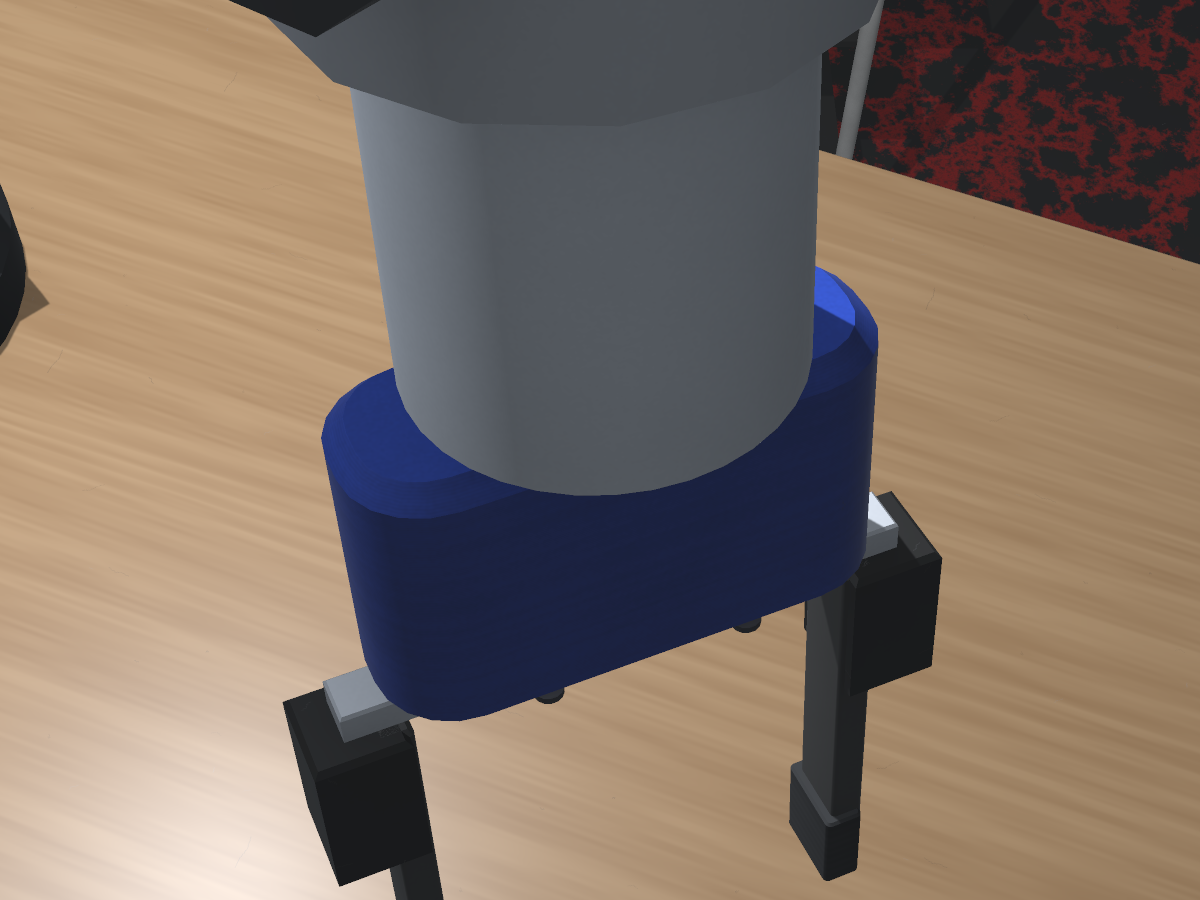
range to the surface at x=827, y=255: 822 mm
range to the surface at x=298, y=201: 829 mm
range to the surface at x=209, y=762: 700 mm
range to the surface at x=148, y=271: 809 mm
